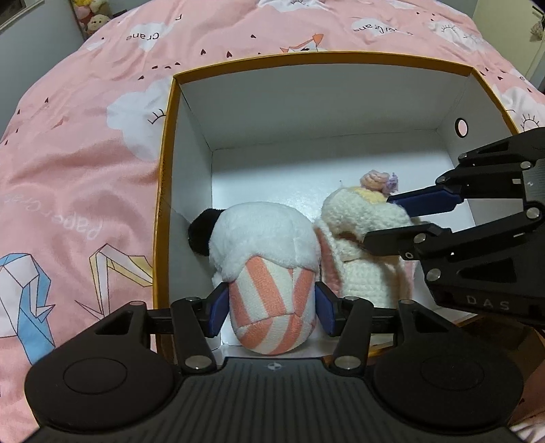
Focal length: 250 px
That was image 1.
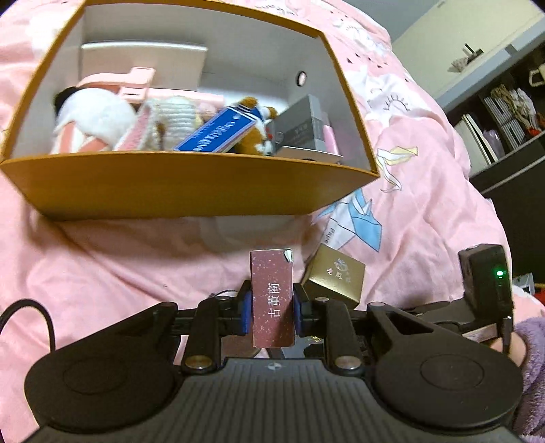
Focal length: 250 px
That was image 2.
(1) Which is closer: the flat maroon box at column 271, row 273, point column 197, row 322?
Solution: point column 197, row 322
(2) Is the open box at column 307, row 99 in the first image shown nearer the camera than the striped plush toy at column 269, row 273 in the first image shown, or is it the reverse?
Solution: the striped plush toy
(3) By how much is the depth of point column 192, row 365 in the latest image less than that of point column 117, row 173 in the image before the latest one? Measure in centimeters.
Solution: 15.2 cm
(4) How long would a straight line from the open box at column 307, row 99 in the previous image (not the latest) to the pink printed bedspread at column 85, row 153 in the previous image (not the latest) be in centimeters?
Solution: 23.2 cm
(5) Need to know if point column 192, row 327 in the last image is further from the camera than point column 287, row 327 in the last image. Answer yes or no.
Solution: no
